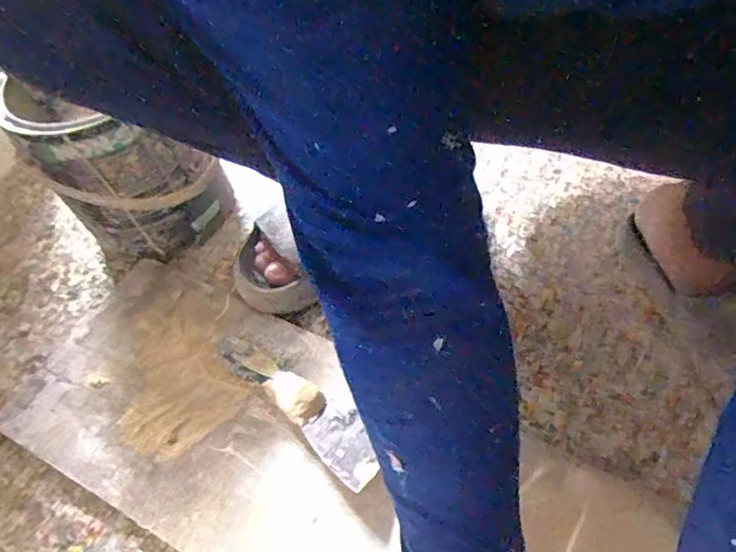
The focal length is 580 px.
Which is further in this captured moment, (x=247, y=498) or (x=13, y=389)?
(x=13, y=389)

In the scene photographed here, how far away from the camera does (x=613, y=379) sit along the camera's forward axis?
51.4cm

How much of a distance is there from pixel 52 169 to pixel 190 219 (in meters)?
0.137

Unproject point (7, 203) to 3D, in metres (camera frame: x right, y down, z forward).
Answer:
(-0.448, -0.091, 0.754)

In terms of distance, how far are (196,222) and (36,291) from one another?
0.192 m

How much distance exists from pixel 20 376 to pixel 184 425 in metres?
0.194

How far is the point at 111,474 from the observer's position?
20.16 inches

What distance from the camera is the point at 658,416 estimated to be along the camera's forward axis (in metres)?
0.489

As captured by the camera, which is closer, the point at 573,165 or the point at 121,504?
the point at 121,504

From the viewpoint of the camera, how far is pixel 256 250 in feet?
1.998

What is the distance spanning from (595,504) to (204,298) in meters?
0.418

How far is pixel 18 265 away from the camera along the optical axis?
687 mm

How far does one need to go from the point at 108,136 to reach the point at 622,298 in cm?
50.1

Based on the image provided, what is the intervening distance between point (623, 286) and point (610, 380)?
4.17 inches

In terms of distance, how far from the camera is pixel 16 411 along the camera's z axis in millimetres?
559

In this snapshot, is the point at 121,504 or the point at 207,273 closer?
the point at 121,504

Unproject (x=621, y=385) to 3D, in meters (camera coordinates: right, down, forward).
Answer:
(0.230, 0.100, 0.509)

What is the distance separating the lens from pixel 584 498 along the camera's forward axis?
0.438m

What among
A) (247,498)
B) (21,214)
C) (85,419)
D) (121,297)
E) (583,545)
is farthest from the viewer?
(21,214)

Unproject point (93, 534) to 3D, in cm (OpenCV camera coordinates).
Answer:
(-22.8, 21.6, 50.0)

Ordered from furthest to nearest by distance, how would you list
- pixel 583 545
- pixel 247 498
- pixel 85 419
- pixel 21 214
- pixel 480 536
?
pixel 21 214
pixel 85 419
pixel 247 498
pixel 583 545
pixel 480 536

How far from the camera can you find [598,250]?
1.953ft

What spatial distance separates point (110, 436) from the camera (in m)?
0.533
